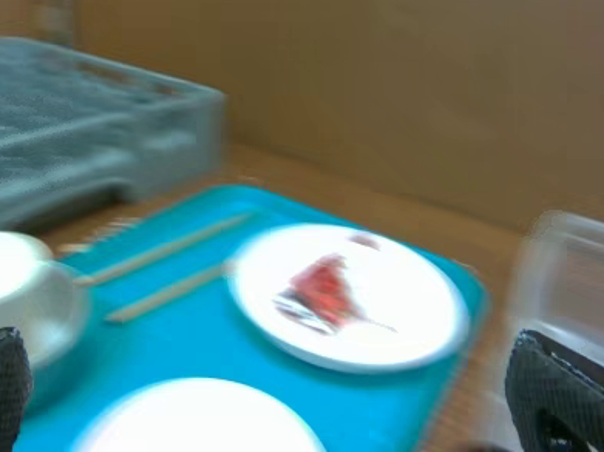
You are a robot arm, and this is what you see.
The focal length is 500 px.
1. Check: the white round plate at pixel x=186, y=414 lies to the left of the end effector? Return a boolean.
True
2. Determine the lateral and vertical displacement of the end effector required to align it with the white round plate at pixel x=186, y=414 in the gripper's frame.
Go 0.044 m to the left and 0.161 m down.
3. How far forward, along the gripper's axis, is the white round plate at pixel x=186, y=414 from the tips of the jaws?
Still 0.120 m.
